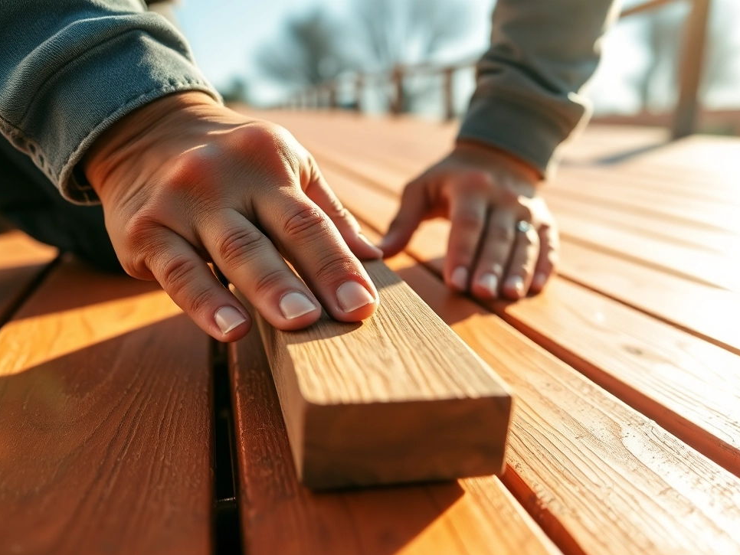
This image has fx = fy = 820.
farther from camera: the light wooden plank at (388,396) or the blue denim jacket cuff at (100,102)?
My answer is the blue denim jacket cuff.

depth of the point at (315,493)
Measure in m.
The camera is 0.307 m from the point at (315,493).

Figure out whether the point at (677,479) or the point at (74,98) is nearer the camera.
The point at (677,479) sits closer.

